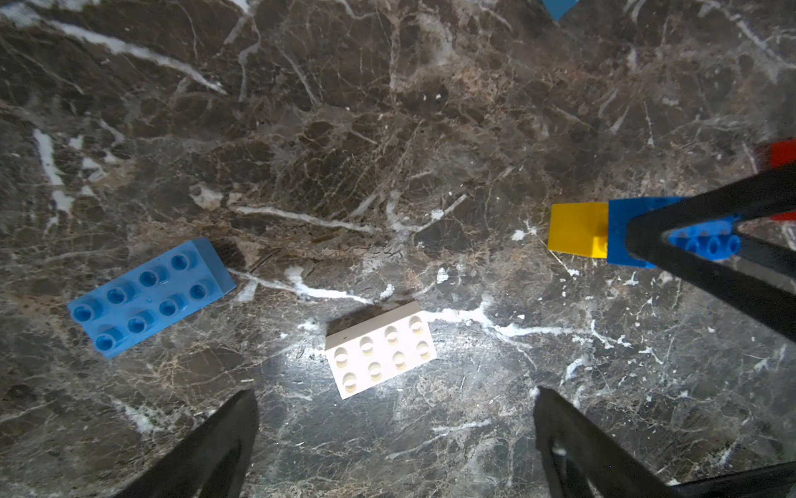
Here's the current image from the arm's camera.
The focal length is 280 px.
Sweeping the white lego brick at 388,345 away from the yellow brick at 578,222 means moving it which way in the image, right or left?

left

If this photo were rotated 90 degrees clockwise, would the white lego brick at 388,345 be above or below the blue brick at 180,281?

below

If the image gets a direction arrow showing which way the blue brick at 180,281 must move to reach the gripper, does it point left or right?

right

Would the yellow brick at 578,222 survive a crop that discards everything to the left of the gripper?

yes

